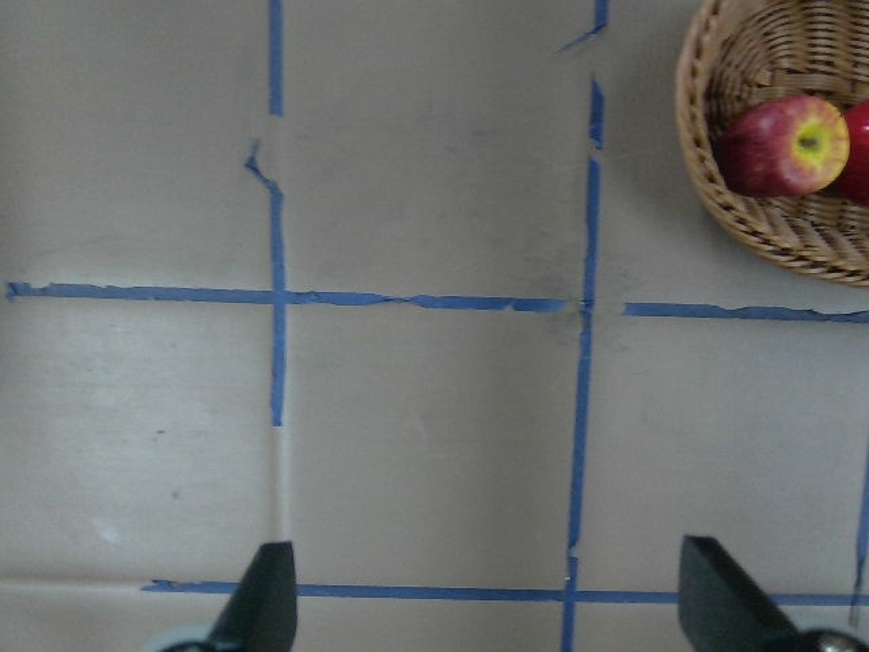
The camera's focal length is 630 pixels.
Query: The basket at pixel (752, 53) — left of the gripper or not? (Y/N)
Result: N
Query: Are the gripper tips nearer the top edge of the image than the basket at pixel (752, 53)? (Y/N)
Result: N
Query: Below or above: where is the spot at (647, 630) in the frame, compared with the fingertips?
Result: below
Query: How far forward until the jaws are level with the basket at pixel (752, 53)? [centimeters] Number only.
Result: 31.2
